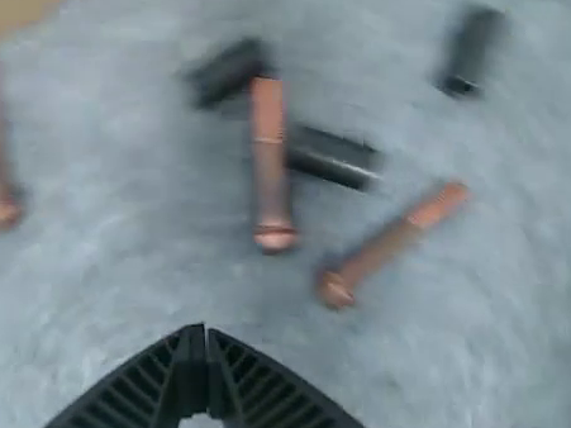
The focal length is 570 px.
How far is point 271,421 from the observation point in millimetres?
99

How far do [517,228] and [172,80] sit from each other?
0.521 feet

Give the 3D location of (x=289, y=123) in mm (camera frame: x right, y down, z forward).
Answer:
(1, -39, 249)

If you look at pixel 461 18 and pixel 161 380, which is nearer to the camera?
pixel 161 380

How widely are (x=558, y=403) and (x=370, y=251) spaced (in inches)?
3.84

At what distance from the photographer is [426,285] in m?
0.24

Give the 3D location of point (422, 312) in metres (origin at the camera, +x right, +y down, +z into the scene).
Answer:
(0.056, 0.041, 0.240)

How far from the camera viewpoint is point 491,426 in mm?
234

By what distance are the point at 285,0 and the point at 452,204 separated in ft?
0.38

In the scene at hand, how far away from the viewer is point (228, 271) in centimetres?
23.8

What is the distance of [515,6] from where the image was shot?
26.2cm

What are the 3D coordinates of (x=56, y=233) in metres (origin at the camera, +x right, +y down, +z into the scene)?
(-0.098, 0.008, 0.237)

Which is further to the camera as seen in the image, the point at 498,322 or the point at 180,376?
the point at 498,322

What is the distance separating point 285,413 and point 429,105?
0.603 ft

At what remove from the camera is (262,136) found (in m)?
0.24

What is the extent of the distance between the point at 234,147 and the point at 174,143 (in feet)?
0.09

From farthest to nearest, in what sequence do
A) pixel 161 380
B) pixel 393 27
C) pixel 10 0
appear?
1. pixel 393 27
2. pixel 10 0
3. pixel 161 380

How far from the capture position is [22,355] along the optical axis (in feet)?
0.75

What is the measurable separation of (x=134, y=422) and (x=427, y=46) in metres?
0.21

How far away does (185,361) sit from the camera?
0.11 metres

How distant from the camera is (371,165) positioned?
235 mm

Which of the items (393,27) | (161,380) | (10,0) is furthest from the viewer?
(393,27)

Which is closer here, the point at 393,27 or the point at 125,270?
the point at 125,270
